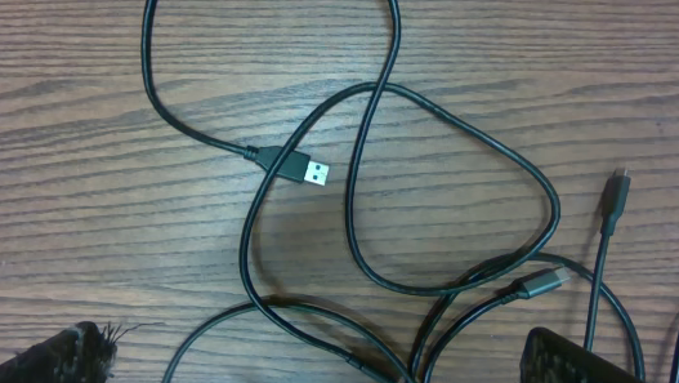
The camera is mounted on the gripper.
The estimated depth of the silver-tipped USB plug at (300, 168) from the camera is 23.5 centimetres.
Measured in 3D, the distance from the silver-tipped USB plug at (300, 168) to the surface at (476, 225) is 10.6 centimetres.
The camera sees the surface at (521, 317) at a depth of 24.9 centimetres.
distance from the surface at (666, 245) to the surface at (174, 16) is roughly 31.5 centimetres
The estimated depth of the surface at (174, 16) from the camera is 23.4 centimetres.
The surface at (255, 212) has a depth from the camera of 23.7 centimetres.
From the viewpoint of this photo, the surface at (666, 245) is 25.1 centimetres away.
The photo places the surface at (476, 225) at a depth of 24.6 centimetres.
